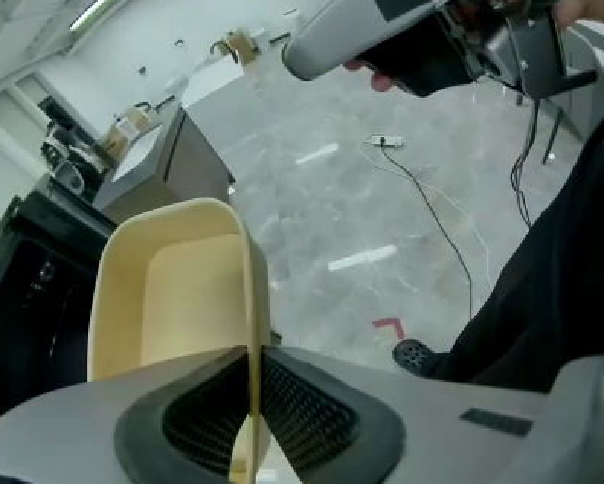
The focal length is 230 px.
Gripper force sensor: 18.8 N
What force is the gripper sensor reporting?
The gripper force sensor reports 18.8 N.
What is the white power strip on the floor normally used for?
Plugging in electrical devices
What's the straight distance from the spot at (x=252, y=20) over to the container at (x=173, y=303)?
Around 19.2 ft.
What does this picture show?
A gripper's fingers hold the edge of a pale yellow plastic container above a shiny grey floor in a room with cables, a cabinet and cardboard boxes, while a person stands at the right.
